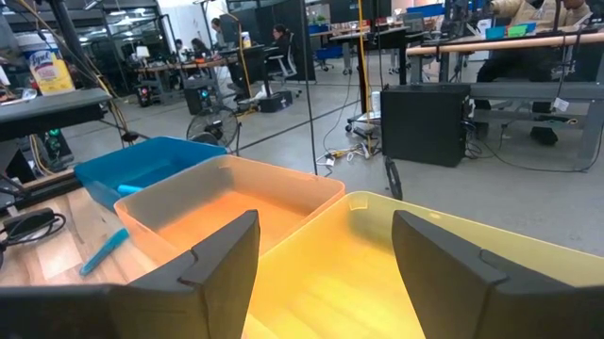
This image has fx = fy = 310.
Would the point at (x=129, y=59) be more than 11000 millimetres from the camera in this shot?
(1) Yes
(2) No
2

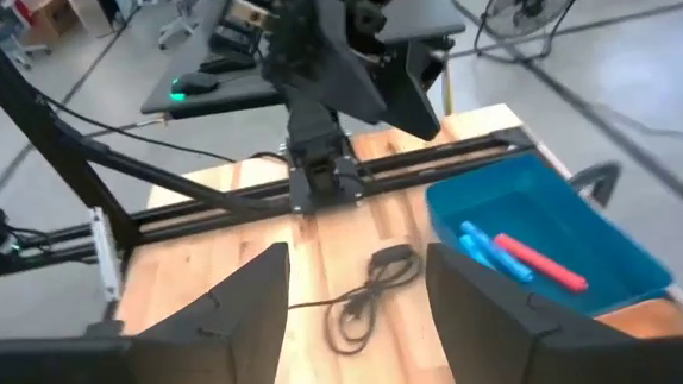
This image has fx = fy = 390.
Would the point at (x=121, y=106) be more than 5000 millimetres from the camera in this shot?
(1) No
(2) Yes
1

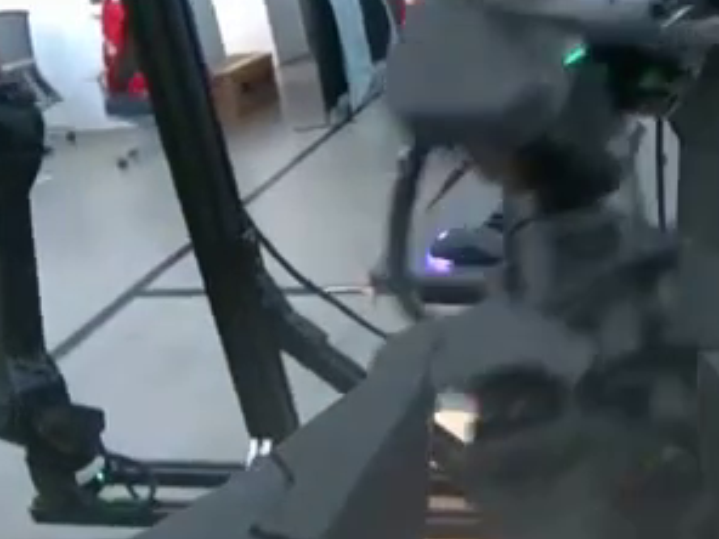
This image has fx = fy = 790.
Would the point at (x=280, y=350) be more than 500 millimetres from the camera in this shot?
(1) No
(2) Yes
2

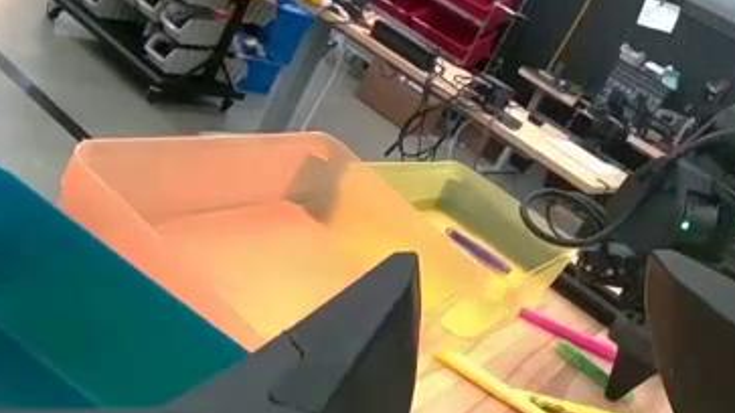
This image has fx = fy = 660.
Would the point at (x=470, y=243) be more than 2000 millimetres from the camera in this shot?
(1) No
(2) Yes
1

